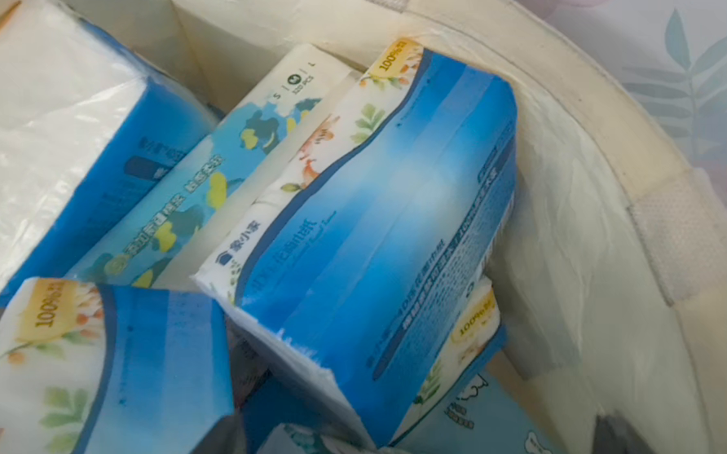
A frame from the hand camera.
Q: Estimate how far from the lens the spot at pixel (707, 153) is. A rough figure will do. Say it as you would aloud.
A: Forty-two centimetres.
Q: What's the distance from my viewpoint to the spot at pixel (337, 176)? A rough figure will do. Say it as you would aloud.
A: Twenty-one centimetres.
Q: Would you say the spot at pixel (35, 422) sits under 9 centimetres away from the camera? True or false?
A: False.
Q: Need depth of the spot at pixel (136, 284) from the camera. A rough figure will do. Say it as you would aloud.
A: Twenty-two centimetres.
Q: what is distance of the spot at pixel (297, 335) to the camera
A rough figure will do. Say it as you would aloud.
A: Eighteen centimetres.
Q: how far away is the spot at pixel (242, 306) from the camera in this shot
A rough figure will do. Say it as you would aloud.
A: Nineteen centimetres.
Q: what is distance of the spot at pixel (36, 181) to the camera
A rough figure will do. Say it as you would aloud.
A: Twenty centimetres.
